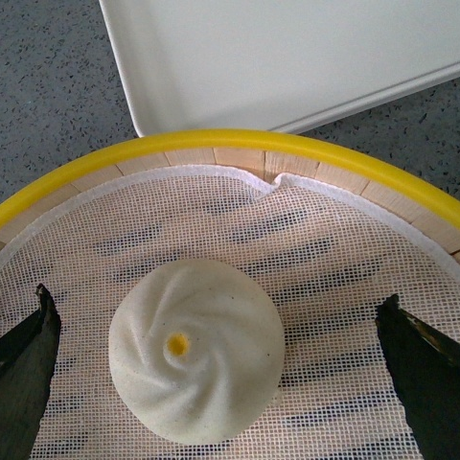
- The yellow-rimmed steamer basket seen at column 453, row 230 — how much sideways and how much up or down to line up? In cm, please.
= right 7.0 and up 1.6
- How far forward, along the gripper's axis, is the yellow-rimmed steamer basket seen at column 453, row 230 from the tips of the jaws? In cm, please. Just the number.
= 1.7
